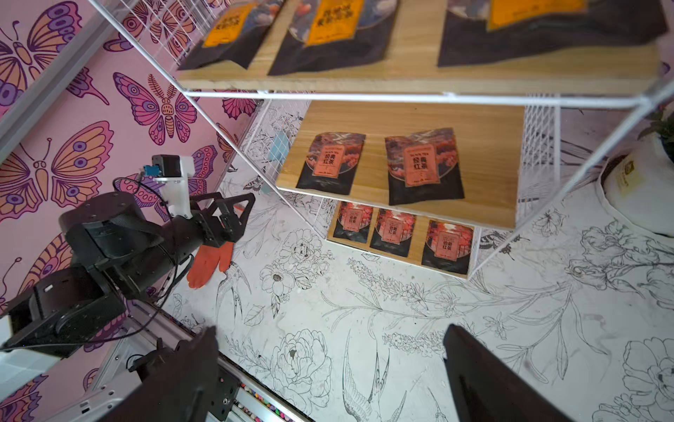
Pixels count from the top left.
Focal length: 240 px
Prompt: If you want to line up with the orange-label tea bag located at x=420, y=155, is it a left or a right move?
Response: Easy: right.

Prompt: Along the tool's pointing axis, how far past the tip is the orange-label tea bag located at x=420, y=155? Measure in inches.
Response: About 8.6 inches, forward only.

